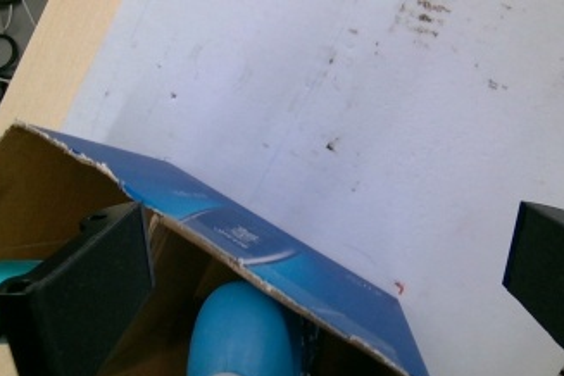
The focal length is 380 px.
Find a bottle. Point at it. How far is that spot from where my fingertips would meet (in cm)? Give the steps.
Where the fingertips would meet: pixel (327, 231), depth ≈ 11.4 cm
Bottle: pixel (242, 337), depth ≈ 16.7 cm
Forward = object depth - fingertip depth = 16.7 - 11.4 = 5.3 cm
Right of the fingertips ≈ -3.3 cm
Down from the fingertips ≈ 5.1 cm
Total distance = √(forward² + right² + down²) = √(5.3² + (-3.3)² + 5.1²) = 8.1 cm
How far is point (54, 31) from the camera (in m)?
0.379
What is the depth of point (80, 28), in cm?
37.2
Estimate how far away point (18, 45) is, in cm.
113.4
